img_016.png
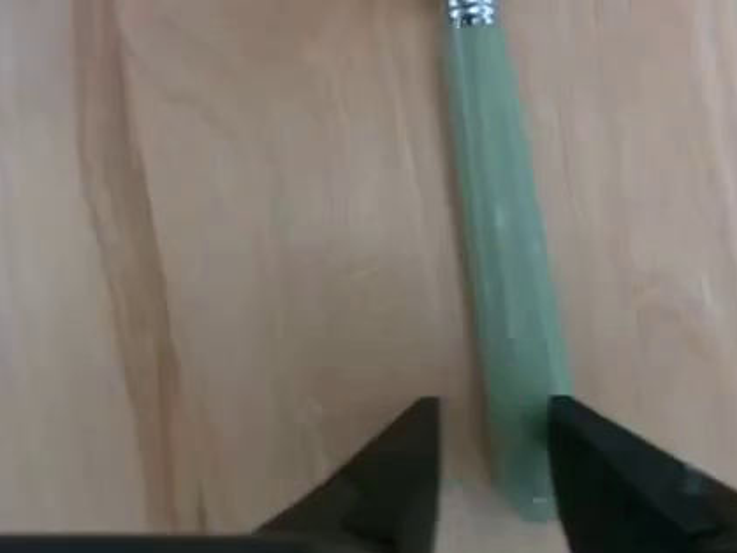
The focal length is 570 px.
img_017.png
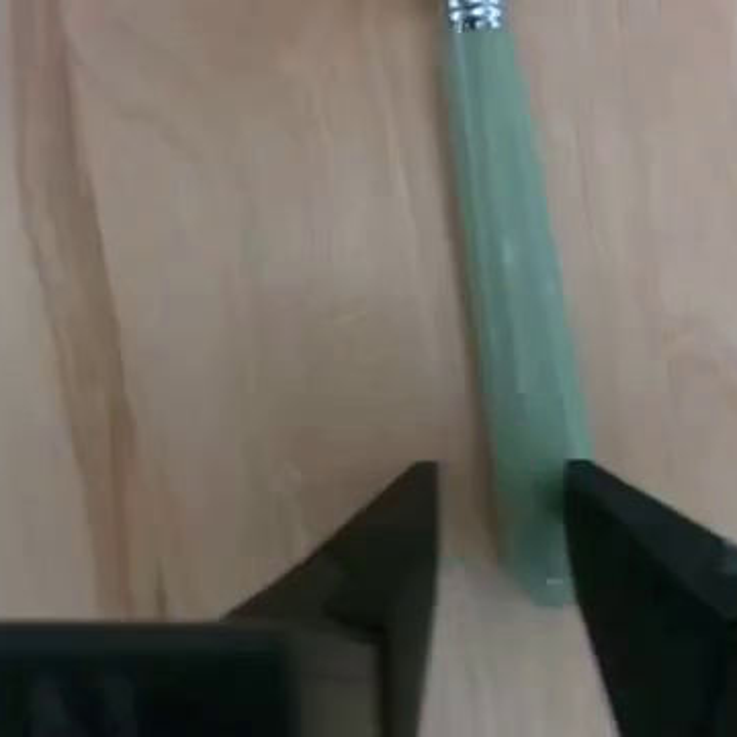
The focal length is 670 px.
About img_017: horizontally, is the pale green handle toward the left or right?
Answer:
right
